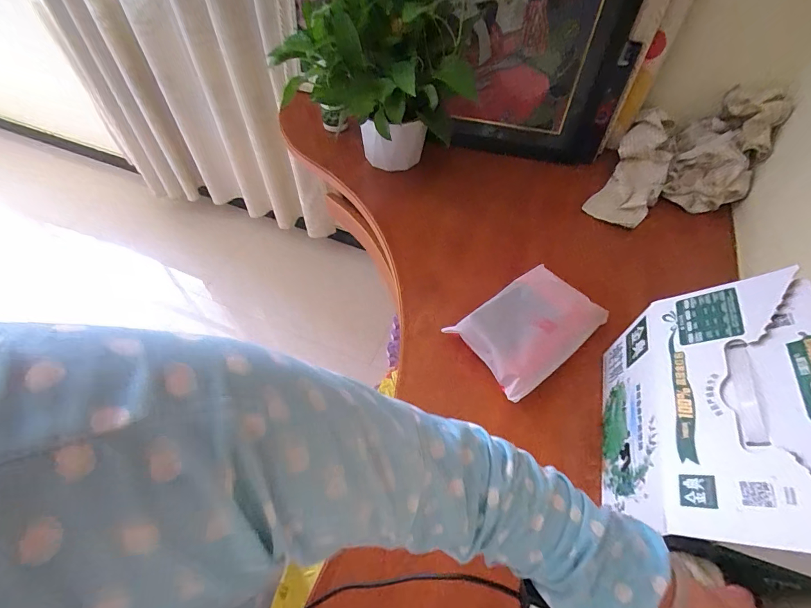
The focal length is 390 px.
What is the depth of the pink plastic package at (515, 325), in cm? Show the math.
Opposite edges: (509, 400), (604, 308)
Actual size ~ 21.1 cm
Size in the image = sqrt((604 - 509)**2 + (400 - 308)**2) = 132 px
Depth = focal length * actual size / size in the image = 390 * 21.1 / 132 = 62.3 cm
